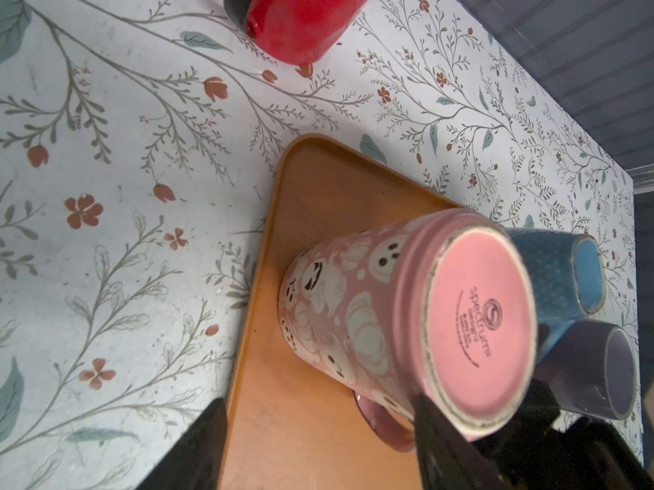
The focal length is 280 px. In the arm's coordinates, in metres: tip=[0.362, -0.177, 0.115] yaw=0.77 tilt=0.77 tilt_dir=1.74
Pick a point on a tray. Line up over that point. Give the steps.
Tray: pixel (304, 450)
Where the gripper would land: (243, 359)
Offset right in the picture ≈ 0.044 m
Offset up in the picture ≈ -0.061 m
Picture right, in the arm's axes = (cos(yaw), sin(yaw)) = (cos(0.77), sin(0.77)) = (0.718, 0.696)
Picture up, in the arm's axes = (-sin(yaw), cos(yaw)) = (-0.696, 0.718)
Move = offset right · picture right + offset up · picture up = 0.044 · (0.718, 0.696) + (-0.061) · (-0.696, 0.718) = (0.074, -0.013) m
New position = tip + move = (0.362, -0.177) + (0.074, -0.013) = (0.436, -0.190) m
Distance to move = √(0.074² + (-0.013)²) = 0.075 m
Lined up already (within 0.02 m)? 0.075 ≥ 0.02, so no
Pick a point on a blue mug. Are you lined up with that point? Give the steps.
Blue mug: pixel (561, 256)
Where the gripper would land: (243, 359)
Offset right in the picture ≈ 0.177 m
Offset up in the picture ≈ 0.059 m
Picture right, in the arm's axes = (cos(yaw), sin(yaw)) = (cos(0.77), sin(0.77)) = (0.718, 0.696)
Picture up, in the arm's axes = (-sin(yaw), cos(yaw)) = (-0.696, 0.718)
Move = offset right · picture right + offset up · picture up = 0.177 · (0.718, 0.696) + 0.059 · (-0.696, 0.718) = (0.086, 0.166) m
New position = tip + move = (0.362, -0.177) + (0.086, 0.166) = (0.448, -0.011) m
Distance to move = √(0.086² + 0.166²) = 0.187 m
Lined up (within 0.02 m)? 0.187 ≥ 0.02, so no
